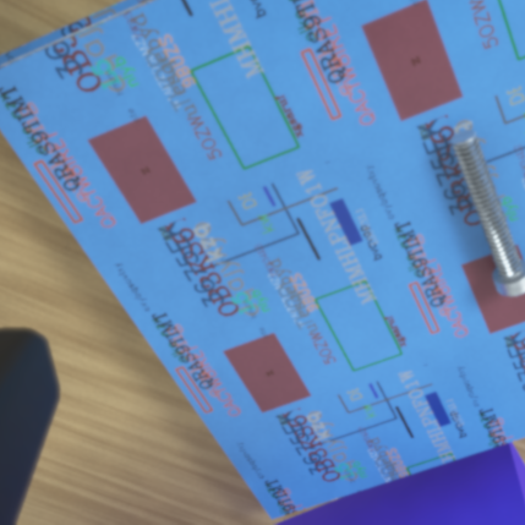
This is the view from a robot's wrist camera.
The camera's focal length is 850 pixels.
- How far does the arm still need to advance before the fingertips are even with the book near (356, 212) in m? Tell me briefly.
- Roughly 0.067m ahead of the tips.
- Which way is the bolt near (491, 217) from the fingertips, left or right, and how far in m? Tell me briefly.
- Estimate: 0.027m to the right.
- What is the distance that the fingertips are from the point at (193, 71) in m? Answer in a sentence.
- It's 0.073m.
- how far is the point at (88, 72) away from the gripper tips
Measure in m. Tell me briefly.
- 0.081m.
